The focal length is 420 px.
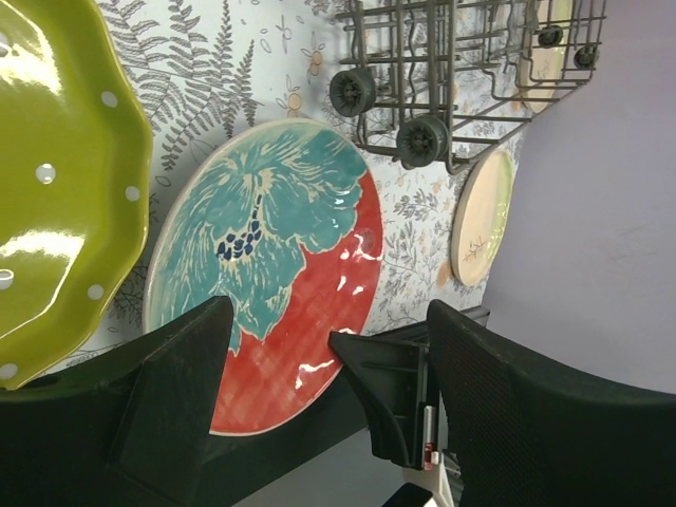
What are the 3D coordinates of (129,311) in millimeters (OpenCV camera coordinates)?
(-110, 29, 225)

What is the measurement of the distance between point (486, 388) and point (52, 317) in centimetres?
18.2

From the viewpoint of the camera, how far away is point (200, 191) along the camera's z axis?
0.21 metres

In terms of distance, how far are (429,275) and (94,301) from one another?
0.43 metres

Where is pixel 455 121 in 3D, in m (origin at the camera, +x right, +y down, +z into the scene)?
(0.149, -0.160, 0.489)

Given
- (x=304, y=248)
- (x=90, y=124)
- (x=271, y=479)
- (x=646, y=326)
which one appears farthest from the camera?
(x=646, y=326)

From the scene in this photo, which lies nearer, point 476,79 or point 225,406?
point 225,406

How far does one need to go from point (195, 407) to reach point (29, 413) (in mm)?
65

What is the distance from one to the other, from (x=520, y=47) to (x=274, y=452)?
60.9 cm

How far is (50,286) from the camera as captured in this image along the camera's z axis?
0.18 metres

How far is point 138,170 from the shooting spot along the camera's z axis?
187mm

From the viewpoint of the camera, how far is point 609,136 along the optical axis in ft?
2.28

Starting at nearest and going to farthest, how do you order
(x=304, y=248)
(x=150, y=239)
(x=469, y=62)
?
1. (x=150, y=239)
2. (x=304, y=248)
3. (x=469, y=62)

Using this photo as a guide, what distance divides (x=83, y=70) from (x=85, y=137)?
0.090 feet

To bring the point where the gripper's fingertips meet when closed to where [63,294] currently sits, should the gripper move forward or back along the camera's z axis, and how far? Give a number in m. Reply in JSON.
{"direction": "forward", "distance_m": 0.035}

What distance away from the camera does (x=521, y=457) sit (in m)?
0.07

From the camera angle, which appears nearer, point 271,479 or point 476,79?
point 271,479

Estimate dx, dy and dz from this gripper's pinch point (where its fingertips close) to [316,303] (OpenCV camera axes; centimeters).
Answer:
(-1.0, 2.0, 18.9)

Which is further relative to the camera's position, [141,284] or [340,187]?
[340,187]

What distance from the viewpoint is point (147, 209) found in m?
0.19

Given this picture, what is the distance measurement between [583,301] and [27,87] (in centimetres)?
80.5

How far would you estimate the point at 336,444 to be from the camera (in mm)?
457

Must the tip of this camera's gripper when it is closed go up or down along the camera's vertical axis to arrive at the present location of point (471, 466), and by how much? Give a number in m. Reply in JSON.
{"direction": "down", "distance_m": 0.033}

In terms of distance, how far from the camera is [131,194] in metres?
0.19

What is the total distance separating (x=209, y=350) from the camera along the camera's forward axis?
0.12m

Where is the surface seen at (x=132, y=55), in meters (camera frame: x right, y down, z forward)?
(-0.093, -0.095, 0.193)

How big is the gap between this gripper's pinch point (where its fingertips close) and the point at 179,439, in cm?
6.6
